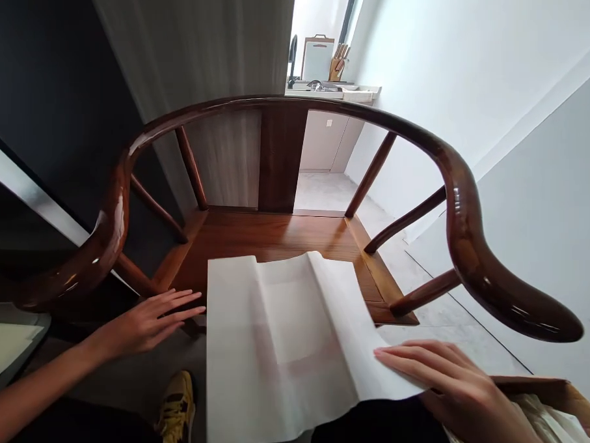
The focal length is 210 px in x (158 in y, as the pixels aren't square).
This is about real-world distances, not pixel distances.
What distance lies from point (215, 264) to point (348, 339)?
0.30m

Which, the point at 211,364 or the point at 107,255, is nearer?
the point at 107,255

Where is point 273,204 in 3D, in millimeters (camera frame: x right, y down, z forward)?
(-75, -76, 703)

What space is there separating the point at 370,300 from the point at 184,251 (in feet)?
1.55

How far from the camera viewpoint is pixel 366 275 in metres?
0.54

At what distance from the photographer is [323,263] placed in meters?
0.50

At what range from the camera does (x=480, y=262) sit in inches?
12.10

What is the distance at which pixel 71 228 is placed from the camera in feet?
1.00

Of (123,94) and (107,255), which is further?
(123,94)

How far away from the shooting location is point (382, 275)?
549 mm

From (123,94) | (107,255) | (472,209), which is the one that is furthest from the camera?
(123,94)

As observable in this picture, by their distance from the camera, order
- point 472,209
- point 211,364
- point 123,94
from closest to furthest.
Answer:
point 211,364, point 472,209, point 123,94

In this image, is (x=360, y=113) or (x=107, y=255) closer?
(x=107, y=255)

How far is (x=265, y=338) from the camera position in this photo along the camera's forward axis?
1.098 feet

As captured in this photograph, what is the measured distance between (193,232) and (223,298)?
303mm

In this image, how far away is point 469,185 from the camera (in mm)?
404

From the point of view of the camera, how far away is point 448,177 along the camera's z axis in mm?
429

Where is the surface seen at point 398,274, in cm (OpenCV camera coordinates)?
(58.6, 41.2, 131.1)

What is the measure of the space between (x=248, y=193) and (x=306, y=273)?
48.0cm

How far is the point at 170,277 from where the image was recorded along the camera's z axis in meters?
0.45

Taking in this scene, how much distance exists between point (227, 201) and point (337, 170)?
1.78 metres

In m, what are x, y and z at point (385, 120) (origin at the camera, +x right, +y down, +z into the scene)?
(0.198, -0.300, 0.510)

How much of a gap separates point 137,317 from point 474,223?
0.54m
